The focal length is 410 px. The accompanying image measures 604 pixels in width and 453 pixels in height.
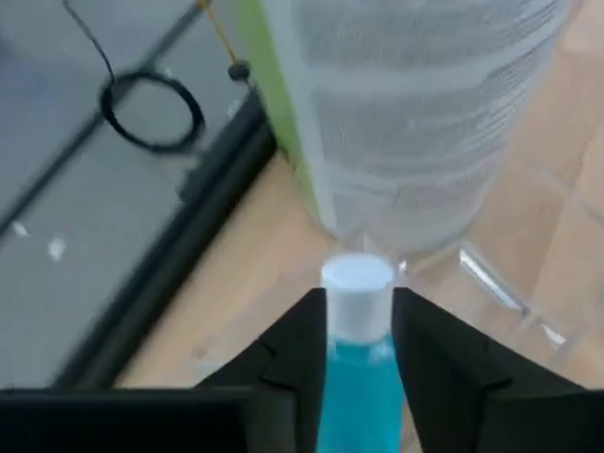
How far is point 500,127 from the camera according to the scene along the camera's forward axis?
0.425 ft

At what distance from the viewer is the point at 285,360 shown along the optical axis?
0.221ft

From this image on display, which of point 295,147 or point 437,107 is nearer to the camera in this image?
point 437,107

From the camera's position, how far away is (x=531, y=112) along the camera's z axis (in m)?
0.226

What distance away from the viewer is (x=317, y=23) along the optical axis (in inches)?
3.81

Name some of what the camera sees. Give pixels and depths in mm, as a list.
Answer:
- white cap [356, 279]: 116 mm
- small blue tube [356, 359]: 117 mm
- cup [530, 283]: 187 mm

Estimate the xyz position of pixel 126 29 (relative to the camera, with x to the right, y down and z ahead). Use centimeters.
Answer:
(-70.5, -79.2, 166.4)

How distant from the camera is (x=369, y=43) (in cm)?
9.7

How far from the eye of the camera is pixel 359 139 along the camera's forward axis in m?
0.126

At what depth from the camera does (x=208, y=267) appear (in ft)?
0.722

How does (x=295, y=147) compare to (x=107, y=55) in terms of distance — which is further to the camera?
(x=107, y=55)

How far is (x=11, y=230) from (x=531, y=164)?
1.532m

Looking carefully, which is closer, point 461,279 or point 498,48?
point 498,48

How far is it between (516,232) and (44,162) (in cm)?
159.3

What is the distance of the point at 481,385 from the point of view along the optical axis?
0.191 ft

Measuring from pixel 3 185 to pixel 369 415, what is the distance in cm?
167.2

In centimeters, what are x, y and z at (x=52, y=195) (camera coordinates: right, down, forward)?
(-81.7, -10.1, 136.1)

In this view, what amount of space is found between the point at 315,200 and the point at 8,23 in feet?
7.379
